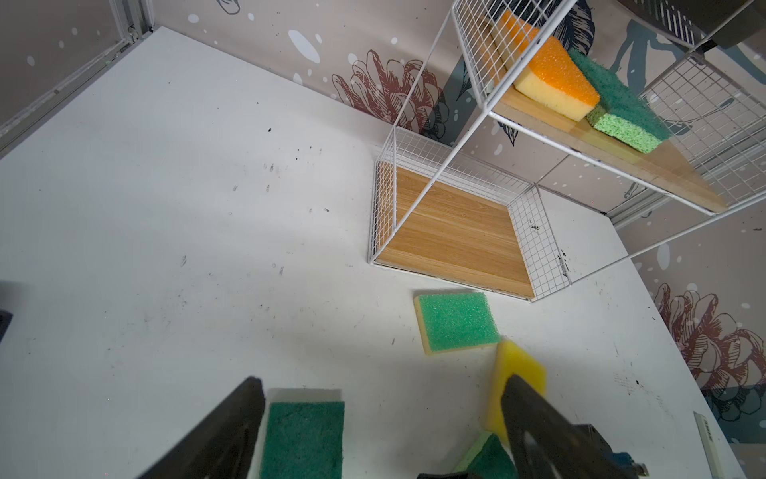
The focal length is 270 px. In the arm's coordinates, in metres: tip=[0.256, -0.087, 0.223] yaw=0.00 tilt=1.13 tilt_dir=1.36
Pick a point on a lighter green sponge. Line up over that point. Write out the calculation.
Lighter green sponge: at (457, 322)
Spot straight below the gripper: (292, 421)
Offset right in the picture ≈ 0.199 m
Offset up in the picture ≈ 0.106 m
Picture right, in the arm's axes = (cos(yaw), sin(yaw)) = (cos(0.00), sin(0.00)) = (1.000, 0.000)
Picture up, in the arm's axes = (-sin(yaw), cos(yaw)) = (0.000, 1.000)
Move = offset right × picture right + offset up × picture up = 0.199 × (1.000, 0.000) + 0.106 × (0.000, 1.000) = (0.199, 0.106) m
Goal = tip + move = (0.256, -0.087) + (0.199, 0.106) = (0.455, 0.019) m
Distance to move = √(0.199² + 0.106²) = 0.225 m
Lined up before the move (within 0.02 m)? 0.225 ≥ 0.02, so no
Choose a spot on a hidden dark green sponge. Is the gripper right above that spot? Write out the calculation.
Hidden dark green sponge: at (489, 458)
Spot straight below the gripper: (292, 421)
Offset right in the picture ≈ 0.212 m
Offset up in the picture ≈ -0.030 m
Picture right, in the arm's axes = (cos(yaw), sin(yaw)) = (cos(0.00), sin(0.00)) = (1.000, 0.000)
Picture up, in the arm's axes = (-sin(yaw), cos(yaw)) = (0.000, 1.000)
Move = offset right × picture right + offset up × picture up = 0.212 × (1.000, 0.000) + (-0.030) × (0.000, 1.000) = (0.212, -0.030) m
Goal = tip + move = (0.256, -0.087) + (0.212, -0.030) = (0.468, -0.117) m
Distance to move = √(0.212² + (-0.030)²) = 0.214 m
Lined up (within 0.02 m)? 0.214 ≥ 0.02, so no
